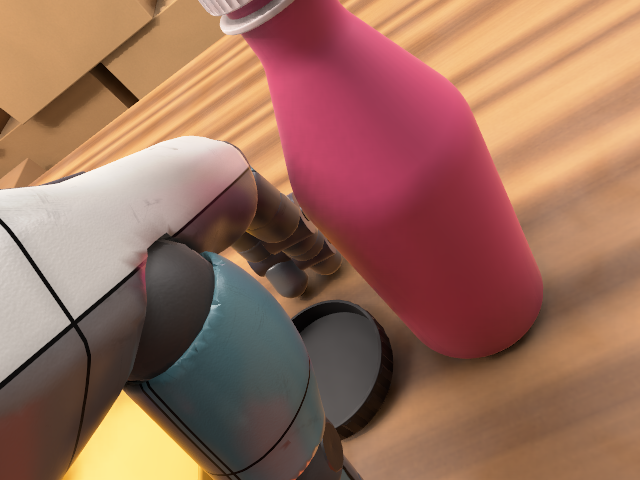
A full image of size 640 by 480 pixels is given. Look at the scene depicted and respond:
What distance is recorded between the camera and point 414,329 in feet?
0.62

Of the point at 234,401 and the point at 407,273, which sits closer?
the point at 234,401

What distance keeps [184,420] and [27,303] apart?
0.138 feet

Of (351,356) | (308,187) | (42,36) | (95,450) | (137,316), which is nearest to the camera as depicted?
(137,316)

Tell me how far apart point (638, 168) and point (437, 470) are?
0.500 feet

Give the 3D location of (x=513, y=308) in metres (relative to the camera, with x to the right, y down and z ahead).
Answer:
(0.071, 0.025, 0.172)

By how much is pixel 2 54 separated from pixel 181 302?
2.01 metres

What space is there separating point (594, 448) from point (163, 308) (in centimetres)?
14.8

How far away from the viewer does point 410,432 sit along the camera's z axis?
19.1 centimetres

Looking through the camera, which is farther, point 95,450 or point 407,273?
point 95,450

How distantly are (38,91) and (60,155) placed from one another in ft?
1.08

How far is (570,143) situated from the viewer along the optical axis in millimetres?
230

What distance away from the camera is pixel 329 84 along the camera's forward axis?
0.372 ft

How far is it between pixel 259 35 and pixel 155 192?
0.04m

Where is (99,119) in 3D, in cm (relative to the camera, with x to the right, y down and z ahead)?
(-90.8, -49.6, 193.7)

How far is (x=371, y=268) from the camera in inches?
5.92

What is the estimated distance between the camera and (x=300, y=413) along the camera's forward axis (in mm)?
109

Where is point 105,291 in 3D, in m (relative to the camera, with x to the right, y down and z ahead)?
(-0.037, 0.009, 0.081)

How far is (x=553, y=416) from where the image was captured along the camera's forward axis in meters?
0.17

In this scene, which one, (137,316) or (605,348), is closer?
(137,316)

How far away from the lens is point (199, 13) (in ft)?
5.55

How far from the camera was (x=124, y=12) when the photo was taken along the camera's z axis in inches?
64.09

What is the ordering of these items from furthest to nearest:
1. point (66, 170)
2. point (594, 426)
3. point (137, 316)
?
point (66, 170) → point (594, 426) → point (137, 316)
